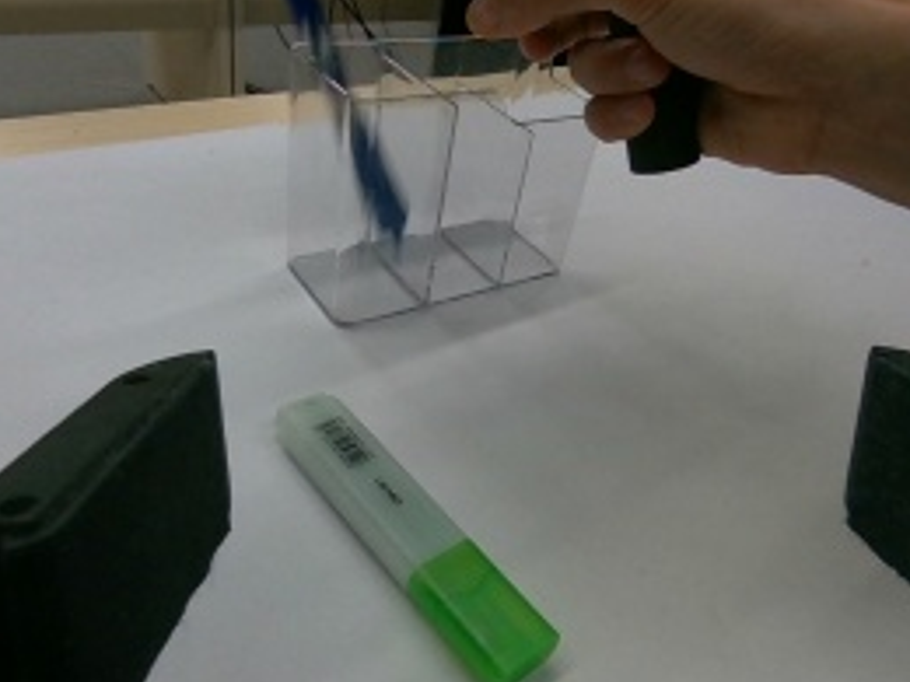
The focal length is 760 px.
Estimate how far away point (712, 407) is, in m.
0.323
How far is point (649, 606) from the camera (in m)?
0.238
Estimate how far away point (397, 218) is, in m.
0.304
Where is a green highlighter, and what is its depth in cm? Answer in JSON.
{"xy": [488, 620], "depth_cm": 20.8}
